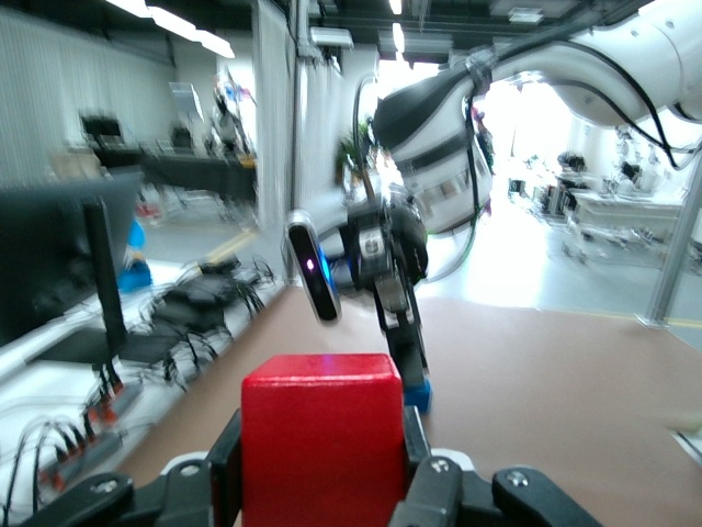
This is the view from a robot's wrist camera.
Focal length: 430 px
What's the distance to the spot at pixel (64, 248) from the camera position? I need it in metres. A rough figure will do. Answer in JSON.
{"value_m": 0.87}
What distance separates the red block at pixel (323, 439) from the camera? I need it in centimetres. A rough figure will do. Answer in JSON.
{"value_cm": 13}
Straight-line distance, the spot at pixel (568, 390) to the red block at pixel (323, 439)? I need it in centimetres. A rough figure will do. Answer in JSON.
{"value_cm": 96}
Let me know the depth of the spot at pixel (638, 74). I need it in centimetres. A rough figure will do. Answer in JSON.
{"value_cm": 44}
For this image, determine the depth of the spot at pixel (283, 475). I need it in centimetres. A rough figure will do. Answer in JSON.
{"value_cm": 13}
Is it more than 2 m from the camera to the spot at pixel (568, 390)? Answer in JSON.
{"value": false}
